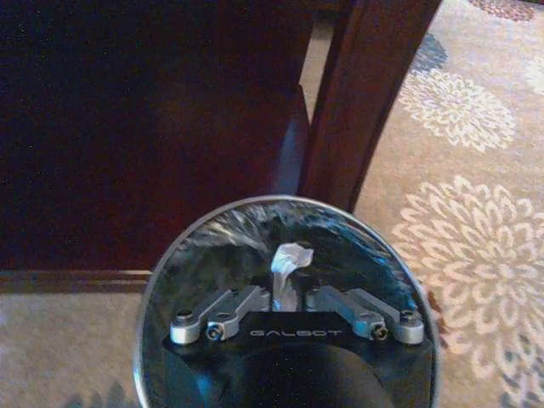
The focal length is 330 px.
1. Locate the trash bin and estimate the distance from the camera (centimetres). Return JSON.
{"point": [148, 297], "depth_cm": 24.1}
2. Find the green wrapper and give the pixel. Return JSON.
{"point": null}
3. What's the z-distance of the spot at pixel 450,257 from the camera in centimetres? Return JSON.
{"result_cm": 63.6}
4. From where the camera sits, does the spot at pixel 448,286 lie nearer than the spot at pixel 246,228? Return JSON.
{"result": false}
